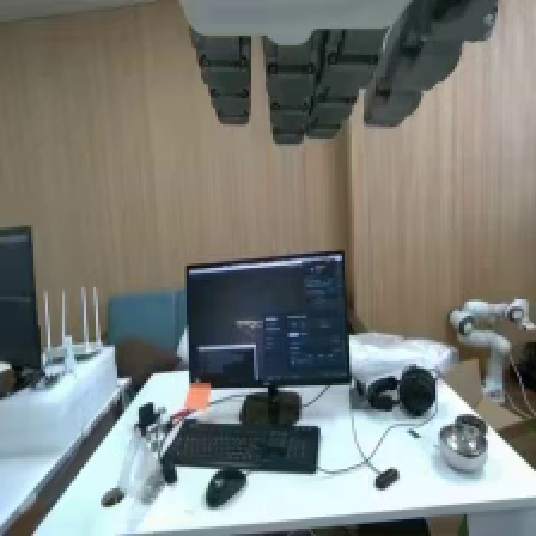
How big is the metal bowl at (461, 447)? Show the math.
True span ≈ 10.6 cm
Edges: (441, 447), (486, 447)
Apparent span = 486 - 441 = 45 px
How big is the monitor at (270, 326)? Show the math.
True span ≈ 52.3 cm
Edges: (190, 330), (345, 323)
Apparent span = √((345 - 190)² + (330 - 323)²) = 155 px
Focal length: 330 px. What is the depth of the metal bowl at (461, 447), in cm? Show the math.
Distance from the camera = focal length × true span / apparent span = 330 × 10.6 / 45 = 77.7 cm
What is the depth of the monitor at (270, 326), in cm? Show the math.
Distance from the camera = focal length × true span / apparent span = 330 × 52.3 / 155 = 111.3 cm
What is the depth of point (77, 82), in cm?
266.6
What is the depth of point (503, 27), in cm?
254.8
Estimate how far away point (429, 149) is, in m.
2.552
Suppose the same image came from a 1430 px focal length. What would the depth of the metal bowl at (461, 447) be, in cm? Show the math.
Distance from the camera = focal length × true span / apparent span = 1430 × 10.6 / 45 = 336.8 cm
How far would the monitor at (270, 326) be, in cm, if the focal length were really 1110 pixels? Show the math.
Distance from the camera = focal length × true span / apparent span = 1110 × 52.3 / 155 = 374.5 cm
